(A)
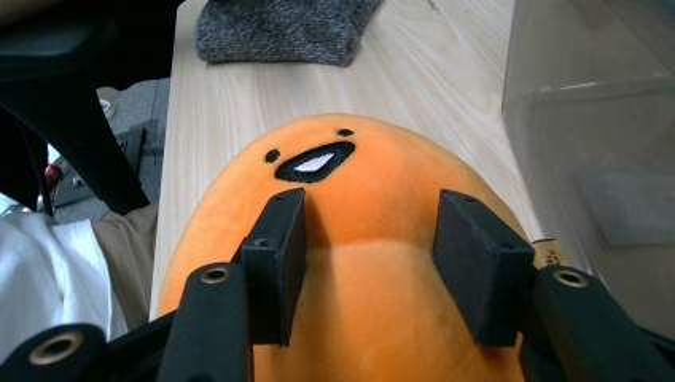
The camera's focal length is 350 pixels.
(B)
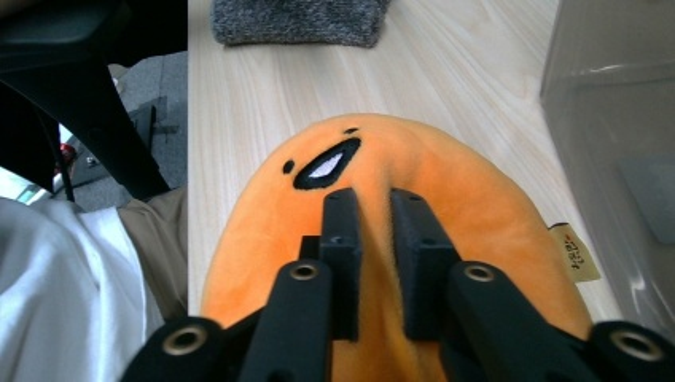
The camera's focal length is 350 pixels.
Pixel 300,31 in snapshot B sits 0.291 metres from the camera.
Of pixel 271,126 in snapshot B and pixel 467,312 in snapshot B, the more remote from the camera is pixel 271,126 in snapshot B.
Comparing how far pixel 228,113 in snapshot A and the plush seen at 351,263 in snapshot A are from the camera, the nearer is the plush seen at 351,263 in snapshot A.
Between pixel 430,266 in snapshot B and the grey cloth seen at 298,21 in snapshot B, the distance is 0.272 metres.
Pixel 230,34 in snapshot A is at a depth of 0.311 metres.
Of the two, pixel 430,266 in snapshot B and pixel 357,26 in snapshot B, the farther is pixel 357,26 in snapshot B.
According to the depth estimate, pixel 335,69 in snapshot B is 0.279 metres from the camera.
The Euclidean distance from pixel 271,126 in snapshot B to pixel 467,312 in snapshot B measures 0.224 metres.
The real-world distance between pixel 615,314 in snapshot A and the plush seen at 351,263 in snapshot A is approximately 0.057 metres.
